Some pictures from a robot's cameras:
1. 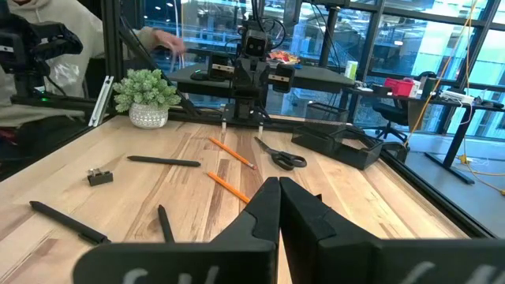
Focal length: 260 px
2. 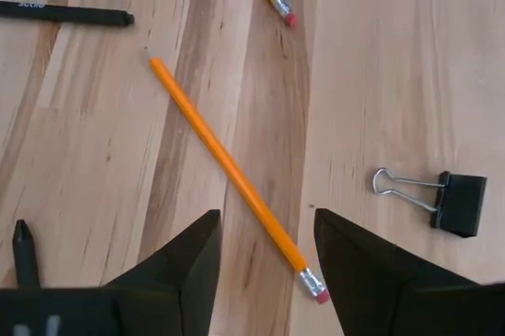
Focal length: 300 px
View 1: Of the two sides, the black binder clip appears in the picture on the left.
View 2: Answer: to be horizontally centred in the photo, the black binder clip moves left.
